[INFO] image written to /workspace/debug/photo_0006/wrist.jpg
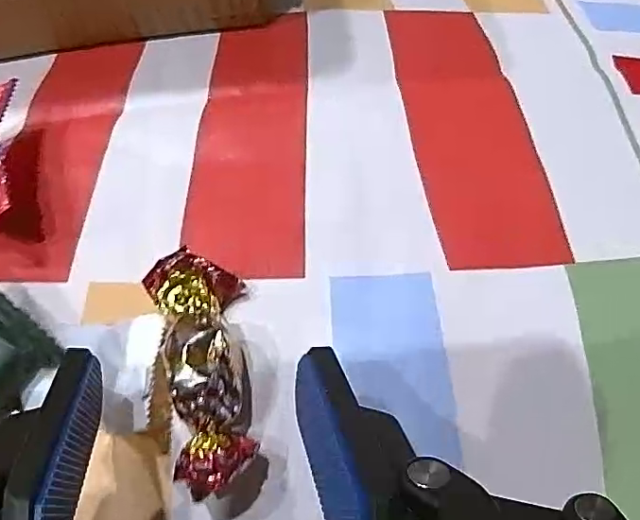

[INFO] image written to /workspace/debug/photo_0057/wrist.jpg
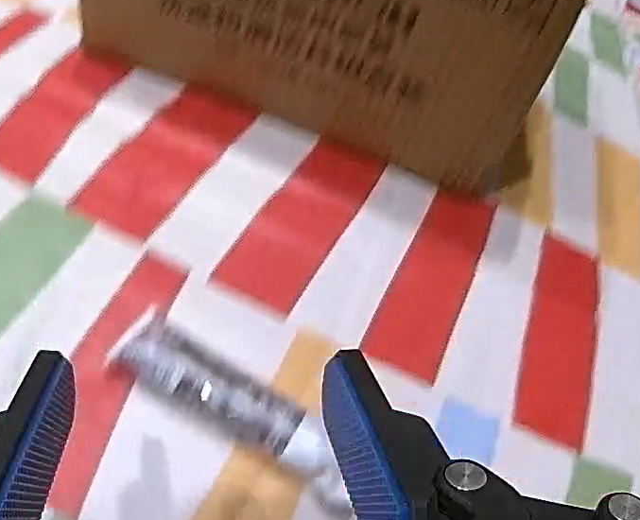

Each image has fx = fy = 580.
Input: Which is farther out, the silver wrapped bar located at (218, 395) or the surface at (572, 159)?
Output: The surface at (572, 159).
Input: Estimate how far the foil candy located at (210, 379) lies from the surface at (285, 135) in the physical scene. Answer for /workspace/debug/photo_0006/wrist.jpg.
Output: 89 mm.
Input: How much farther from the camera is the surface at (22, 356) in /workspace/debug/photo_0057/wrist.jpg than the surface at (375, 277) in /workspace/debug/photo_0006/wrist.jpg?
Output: 40 mm.
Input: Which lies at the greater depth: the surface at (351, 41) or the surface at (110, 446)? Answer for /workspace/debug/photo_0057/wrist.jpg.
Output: The surface at (351, 41).
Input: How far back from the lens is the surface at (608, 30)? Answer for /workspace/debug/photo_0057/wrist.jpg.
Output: 477 mm.
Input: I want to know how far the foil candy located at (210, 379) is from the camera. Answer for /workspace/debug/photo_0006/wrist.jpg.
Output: 124 mm.
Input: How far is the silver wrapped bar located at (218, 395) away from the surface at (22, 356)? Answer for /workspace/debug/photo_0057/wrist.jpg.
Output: 76 mm.
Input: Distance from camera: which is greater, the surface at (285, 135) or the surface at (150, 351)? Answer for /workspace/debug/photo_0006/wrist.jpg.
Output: The surface at (285, 135).
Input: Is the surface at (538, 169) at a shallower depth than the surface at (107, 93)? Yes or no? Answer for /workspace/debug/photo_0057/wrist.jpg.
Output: No.
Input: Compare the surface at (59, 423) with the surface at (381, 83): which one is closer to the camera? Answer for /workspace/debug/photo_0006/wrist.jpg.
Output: The surface at (59, 423).
